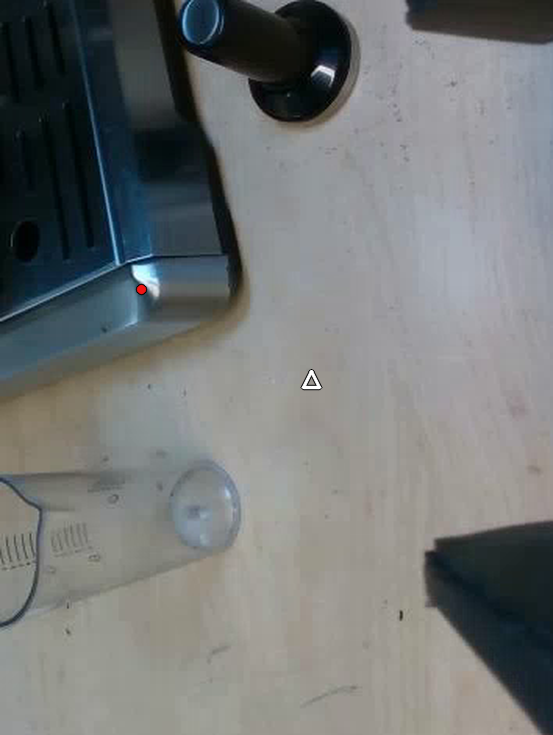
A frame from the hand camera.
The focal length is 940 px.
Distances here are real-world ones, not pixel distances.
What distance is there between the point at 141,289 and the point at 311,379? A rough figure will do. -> 8 centimetres
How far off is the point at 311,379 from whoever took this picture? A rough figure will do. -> 39 centimetres
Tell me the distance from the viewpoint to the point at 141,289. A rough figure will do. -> 37 centimetres
